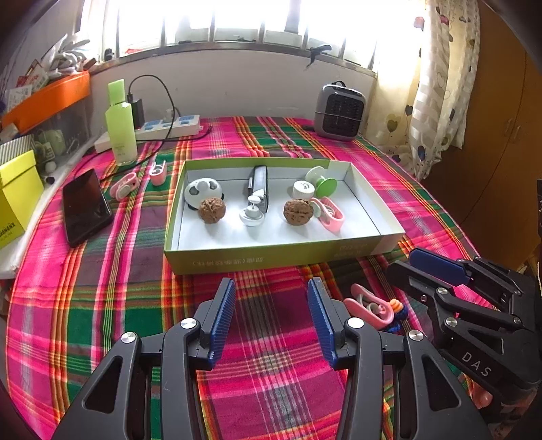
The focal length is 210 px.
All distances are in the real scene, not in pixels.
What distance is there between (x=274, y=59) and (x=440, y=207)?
581 mm

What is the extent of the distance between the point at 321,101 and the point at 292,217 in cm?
33.5

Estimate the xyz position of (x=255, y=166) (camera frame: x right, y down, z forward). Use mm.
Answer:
(-20, -84, 264)

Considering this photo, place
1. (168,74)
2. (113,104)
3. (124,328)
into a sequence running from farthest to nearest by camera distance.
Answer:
(168,74) > (113,104) > (124,328)

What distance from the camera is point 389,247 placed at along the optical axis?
21.3cm

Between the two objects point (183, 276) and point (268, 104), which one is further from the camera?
point (268, 104)

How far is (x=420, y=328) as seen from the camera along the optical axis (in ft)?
0.511

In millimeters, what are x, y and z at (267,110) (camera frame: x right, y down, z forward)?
(-11, -373, 575)

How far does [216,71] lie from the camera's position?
446mm

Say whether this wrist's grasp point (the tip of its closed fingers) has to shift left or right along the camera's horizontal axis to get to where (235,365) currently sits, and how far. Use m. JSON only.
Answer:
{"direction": "left", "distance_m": 0.026}

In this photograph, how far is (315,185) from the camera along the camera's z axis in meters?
0.268

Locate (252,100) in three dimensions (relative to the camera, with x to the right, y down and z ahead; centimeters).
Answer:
(-5.7, -38.9, 53.8)

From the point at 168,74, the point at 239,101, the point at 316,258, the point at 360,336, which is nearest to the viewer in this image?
the point at 360,336

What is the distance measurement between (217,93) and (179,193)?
455 mm

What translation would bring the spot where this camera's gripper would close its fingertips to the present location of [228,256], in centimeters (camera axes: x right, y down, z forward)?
(-3.4, -1.3, 3.3)

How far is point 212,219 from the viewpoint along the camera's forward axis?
20.8 centimetres

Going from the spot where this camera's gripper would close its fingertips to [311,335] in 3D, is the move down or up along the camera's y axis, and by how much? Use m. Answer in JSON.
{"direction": "down", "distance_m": 0.051}

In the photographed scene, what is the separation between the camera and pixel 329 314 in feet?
0.274

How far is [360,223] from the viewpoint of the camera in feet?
0.820

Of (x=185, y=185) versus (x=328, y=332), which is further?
(x=185, y=185)

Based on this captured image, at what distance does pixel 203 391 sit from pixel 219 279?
98 millimetres

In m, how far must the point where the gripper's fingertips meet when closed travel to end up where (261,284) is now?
0.052

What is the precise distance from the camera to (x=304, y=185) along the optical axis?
25.7 cm

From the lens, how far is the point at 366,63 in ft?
1.730

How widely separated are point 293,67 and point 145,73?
43.4 cm

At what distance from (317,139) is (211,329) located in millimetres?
460
